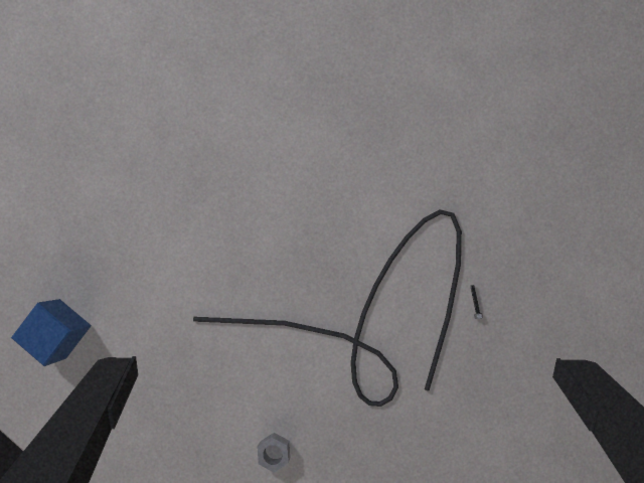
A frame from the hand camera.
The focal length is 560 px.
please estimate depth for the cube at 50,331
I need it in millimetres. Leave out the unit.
344
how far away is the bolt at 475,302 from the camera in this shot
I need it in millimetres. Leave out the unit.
353
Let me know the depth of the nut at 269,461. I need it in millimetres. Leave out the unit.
356
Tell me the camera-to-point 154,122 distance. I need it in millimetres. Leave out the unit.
372
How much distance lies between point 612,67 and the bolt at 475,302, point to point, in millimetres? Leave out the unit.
169
